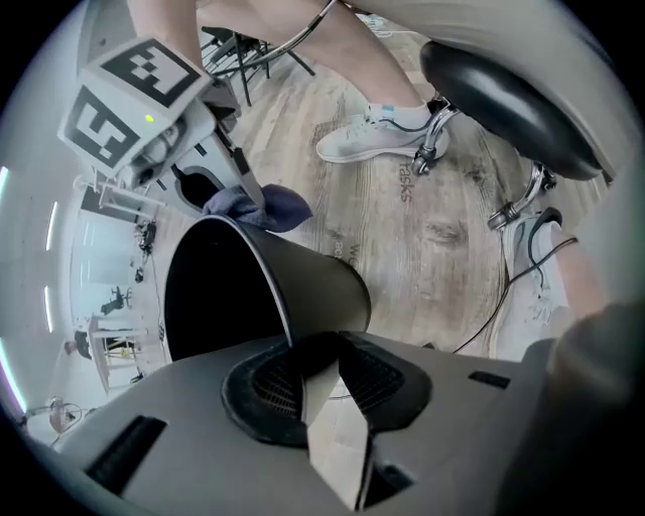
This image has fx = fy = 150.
how far past pixel (x=278, y=210) is pixel (x=278, y=159), depth-wise
Give it in centimeters. Answer: 29.9 cm.
how far past pixel (x=394, y=294) is pixel (x=340, y=163), depth-wise
Give it in centimeters. Answer: 8.5 cm.
how far past pixel (x=435, y=269) is pixel (x=325, y=242), depth-wise
Give it in centimeters. Answer: 9.9 cm.
